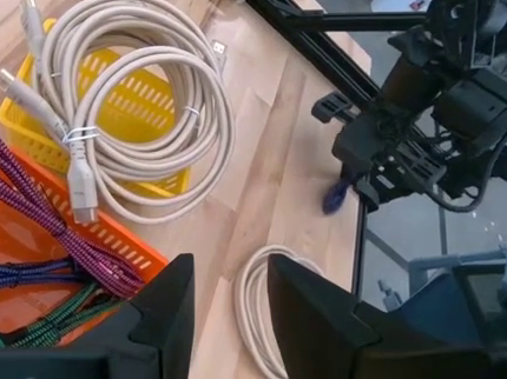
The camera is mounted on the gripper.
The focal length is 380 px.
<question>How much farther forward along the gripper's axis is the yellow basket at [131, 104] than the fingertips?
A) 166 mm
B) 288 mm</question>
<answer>B) 288 mm</answer>
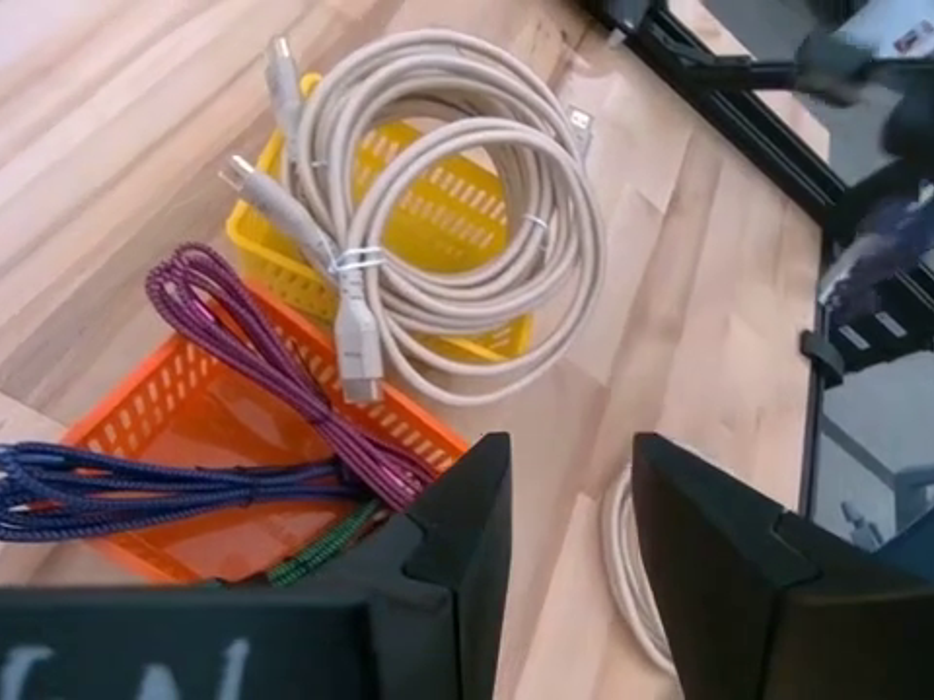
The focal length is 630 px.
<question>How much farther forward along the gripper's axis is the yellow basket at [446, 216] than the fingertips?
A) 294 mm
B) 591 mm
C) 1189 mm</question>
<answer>A) 294 mm</answer>
